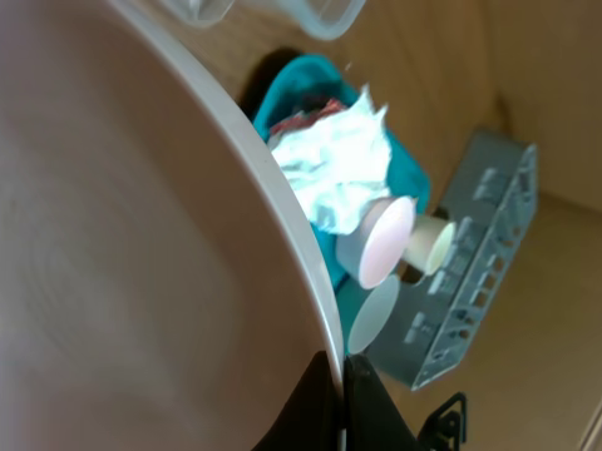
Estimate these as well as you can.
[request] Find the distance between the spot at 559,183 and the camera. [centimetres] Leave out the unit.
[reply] 96.3
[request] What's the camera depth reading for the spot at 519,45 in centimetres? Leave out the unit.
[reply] 58.2
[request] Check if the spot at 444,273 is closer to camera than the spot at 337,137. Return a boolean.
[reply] false
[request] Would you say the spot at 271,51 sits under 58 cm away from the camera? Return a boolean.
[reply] true
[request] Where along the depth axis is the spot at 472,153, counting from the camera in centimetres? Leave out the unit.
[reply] 70.9
